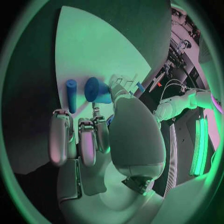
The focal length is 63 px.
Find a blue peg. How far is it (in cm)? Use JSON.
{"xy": [70, 94], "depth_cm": 7.4}
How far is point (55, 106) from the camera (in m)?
0.081
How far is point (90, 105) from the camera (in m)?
0.154
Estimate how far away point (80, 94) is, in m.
0.108
